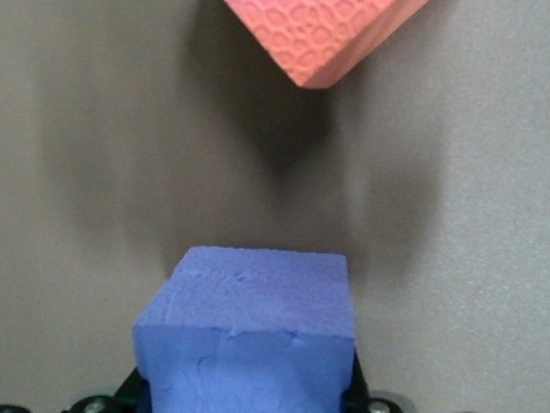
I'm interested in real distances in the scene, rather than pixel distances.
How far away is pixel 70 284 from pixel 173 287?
81 millimetres

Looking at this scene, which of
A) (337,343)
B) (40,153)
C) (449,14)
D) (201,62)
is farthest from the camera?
(40,153)

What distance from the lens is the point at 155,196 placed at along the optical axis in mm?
184

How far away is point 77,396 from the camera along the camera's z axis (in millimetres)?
218

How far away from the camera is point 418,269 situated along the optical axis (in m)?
0.168

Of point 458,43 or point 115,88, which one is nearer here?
point 458,43

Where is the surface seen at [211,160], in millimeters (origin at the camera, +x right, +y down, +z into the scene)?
(-23, -17, 175)

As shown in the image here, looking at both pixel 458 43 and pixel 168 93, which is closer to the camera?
pixel 458 43

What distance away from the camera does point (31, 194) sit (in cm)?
19.6

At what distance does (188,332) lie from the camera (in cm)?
12.6

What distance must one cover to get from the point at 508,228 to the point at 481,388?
6.2 cm

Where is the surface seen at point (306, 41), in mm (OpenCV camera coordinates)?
(7, -34, 99)

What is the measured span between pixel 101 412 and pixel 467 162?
12.9 centimetres

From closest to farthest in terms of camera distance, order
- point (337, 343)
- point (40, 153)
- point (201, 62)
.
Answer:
1. point (337, 343)
2. point (201, 62)
3. point (40, 153)

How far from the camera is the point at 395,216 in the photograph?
0.165 m

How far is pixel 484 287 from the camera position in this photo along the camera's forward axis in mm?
164

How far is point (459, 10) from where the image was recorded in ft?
0.474

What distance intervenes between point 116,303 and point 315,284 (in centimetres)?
9.6

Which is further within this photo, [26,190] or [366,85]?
[26,190]

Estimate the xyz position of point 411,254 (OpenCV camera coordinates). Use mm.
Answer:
(48, 17, 167)

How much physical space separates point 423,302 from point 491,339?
2.7 cm

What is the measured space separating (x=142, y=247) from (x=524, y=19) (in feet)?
0.509

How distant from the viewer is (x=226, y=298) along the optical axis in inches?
5.48
